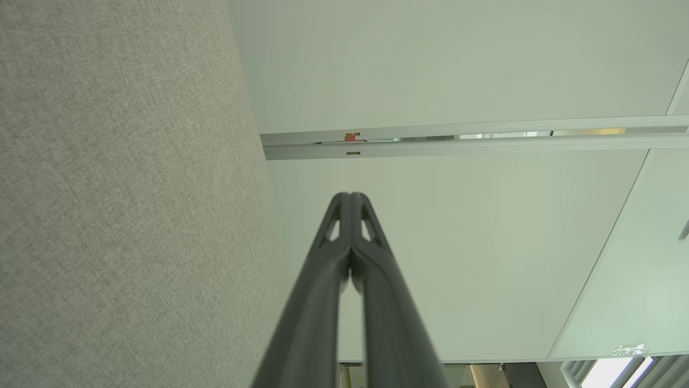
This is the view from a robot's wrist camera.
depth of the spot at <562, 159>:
76 centimetres
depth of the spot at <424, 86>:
67 centimetres
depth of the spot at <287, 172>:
81 centimetres
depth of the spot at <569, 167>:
77 centimetres
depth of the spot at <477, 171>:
79 centimetres
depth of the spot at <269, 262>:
42 centimetres
